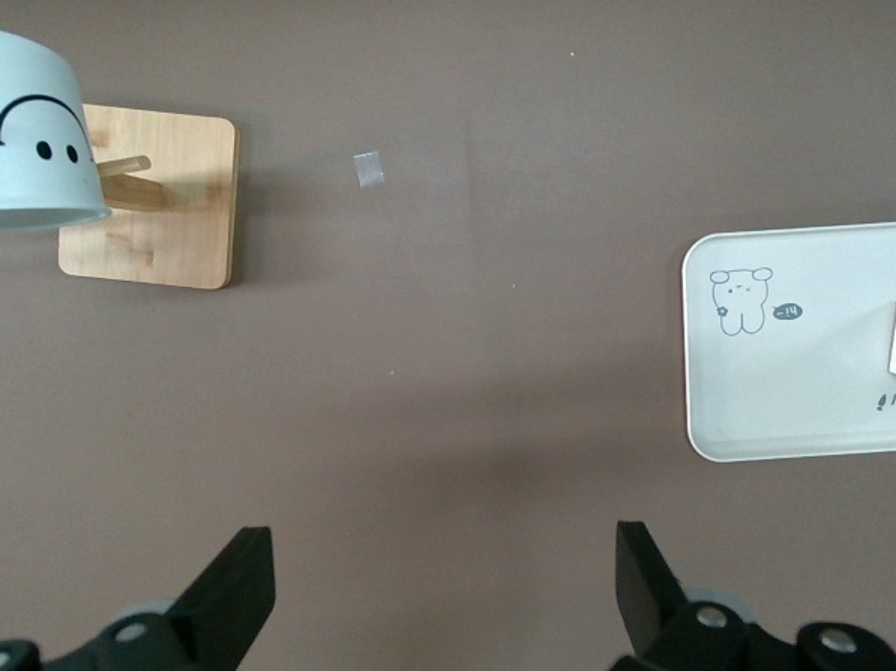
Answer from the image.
Suppose you drive the end effector forward by 19 centimetres. Would you still come up short of the cup @ column 38, row 137?
Answer: no
Must the end effector translate rightward to align with the cup @ column 38, row 137?
Answer: no
Up or down, and how much, to bring the fingers in line with the cup @ column 38, row 137 in the wrist camera picture? No need to be exact.
Answer: 14 centimetres up
